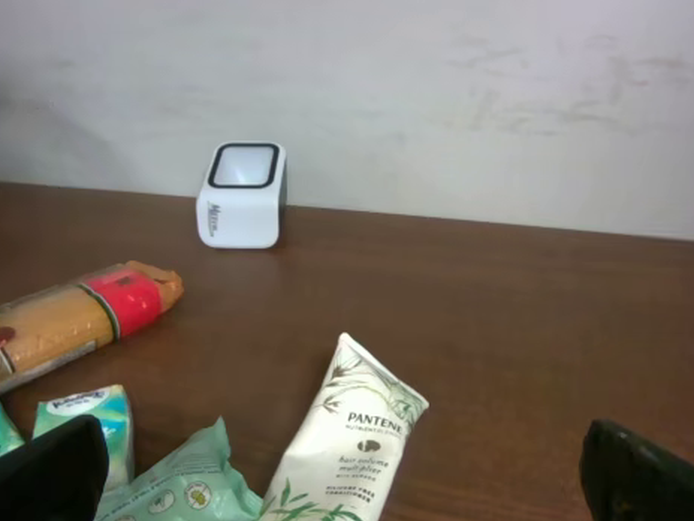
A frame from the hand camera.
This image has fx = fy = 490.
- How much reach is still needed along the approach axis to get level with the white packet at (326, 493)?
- about 9.6 cm
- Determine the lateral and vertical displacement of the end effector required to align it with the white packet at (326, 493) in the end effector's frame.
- 0.8 cm to the left / 12.8 cm down
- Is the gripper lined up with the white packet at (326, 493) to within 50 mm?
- no
